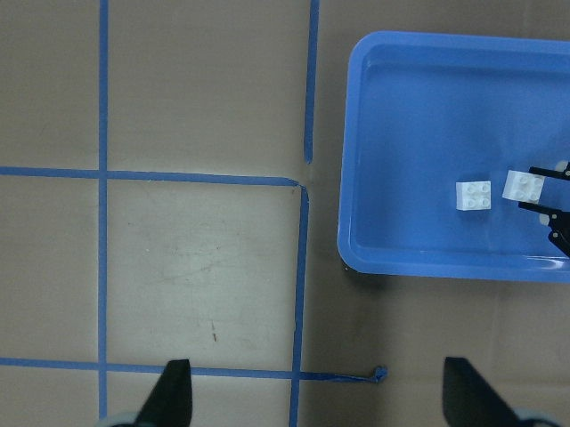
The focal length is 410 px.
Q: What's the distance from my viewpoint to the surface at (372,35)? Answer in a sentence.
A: The surface at (372,35) appears at a camera distance of 17.3 in.
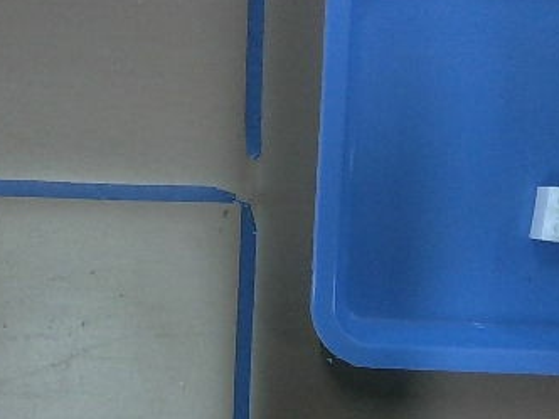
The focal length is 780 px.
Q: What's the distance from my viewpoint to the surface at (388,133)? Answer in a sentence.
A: The surface at (388,133) appears at a camera distance of 19.1 in.
